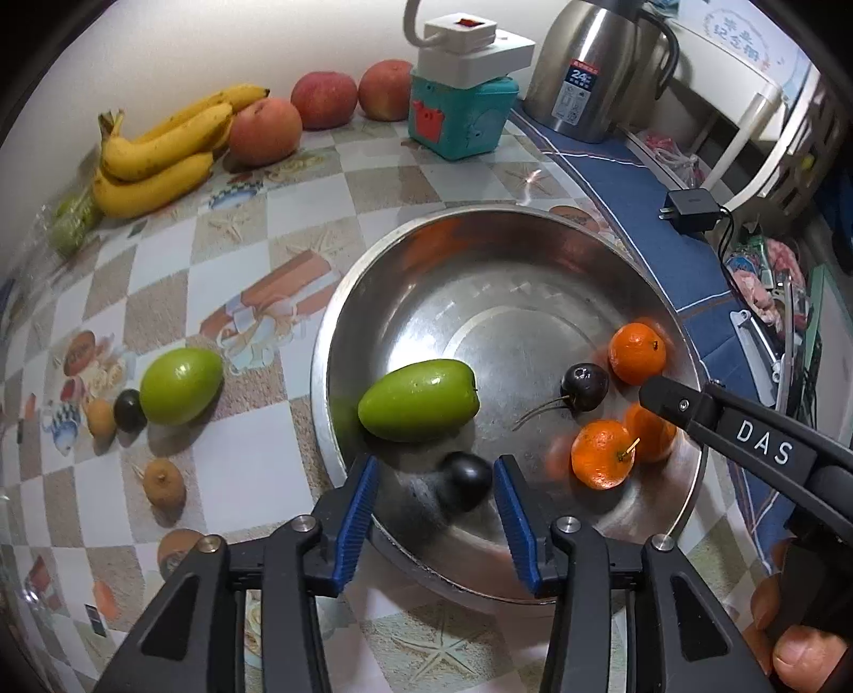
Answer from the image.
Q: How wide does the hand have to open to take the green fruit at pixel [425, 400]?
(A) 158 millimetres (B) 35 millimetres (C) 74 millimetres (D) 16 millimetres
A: (B) 35 millimetres
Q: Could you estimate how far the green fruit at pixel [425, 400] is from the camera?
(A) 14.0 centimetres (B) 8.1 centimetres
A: (A) 14.0 centimetres
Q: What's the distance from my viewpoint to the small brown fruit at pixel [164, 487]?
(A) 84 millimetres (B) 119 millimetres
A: (B) 119 millimetres
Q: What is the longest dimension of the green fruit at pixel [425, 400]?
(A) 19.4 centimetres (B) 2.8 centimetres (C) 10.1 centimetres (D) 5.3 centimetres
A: (D) 5.3 centimetres
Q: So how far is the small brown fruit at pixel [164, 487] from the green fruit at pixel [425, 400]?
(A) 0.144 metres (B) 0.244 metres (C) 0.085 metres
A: (A) 0.144 metres
